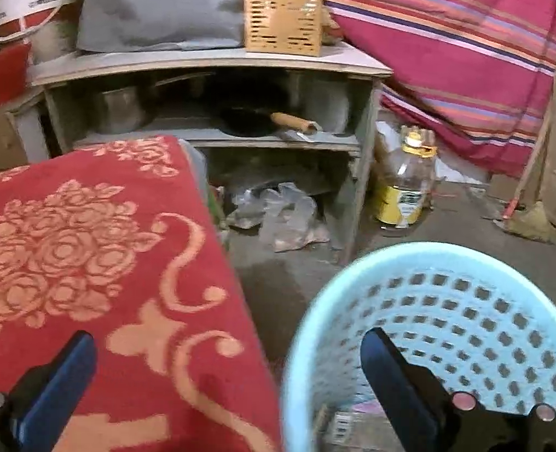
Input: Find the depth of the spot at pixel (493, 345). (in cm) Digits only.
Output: 25.4
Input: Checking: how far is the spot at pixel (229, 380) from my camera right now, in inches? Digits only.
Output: 6.8
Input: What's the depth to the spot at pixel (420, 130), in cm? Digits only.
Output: 102.2
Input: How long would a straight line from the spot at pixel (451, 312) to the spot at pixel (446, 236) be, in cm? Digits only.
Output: 92.4
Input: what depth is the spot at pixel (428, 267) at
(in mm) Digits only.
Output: 256
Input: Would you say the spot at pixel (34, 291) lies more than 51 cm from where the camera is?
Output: nope
